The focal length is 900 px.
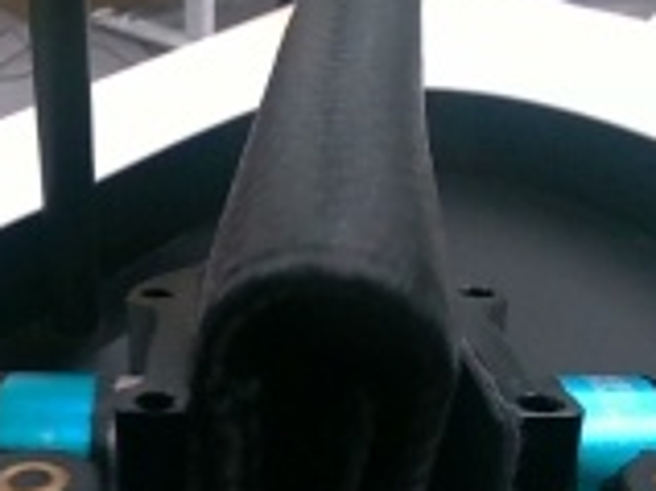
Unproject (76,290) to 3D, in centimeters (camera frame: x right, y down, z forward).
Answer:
(-6.0, 1.1, 20.8)

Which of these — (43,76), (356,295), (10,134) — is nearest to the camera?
(356,295)

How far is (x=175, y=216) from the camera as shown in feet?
0.815

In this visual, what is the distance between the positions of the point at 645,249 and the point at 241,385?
22.4cm

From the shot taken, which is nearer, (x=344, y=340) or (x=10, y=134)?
(x=344, y=340)

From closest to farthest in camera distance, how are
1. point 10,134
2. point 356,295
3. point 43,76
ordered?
point 356,295
point 43,76
point 10,134

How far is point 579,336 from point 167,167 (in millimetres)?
116

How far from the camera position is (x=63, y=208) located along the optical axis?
198 millimetres

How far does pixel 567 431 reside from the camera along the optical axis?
75mm

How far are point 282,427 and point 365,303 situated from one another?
0.012 metres

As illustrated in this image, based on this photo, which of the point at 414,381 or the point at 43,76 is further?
the point at 43,76

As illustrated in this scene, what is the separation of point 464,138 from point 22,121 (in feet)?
0.606

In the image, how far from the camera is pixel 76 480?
67 mm

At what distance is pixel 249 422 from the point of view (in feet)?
0.218

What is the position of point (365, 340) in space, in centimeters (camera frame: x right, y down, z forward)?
(0.2, 0.7, 6.4)

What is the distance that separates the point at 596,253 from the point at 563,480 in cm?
20.0

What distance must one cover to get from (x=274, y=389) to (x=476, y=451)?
0.89 inches

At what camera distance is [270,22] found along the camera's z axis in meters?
0.498

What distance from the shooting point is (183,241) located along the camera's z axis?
0.250 meters

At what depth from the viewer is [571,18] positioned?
19.64 inches

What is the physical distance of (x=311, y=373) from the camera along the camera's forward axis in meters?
0.065

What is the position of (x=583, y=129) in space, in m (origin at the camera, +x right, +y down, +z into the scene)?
(0.074, -0.033, 0.278)
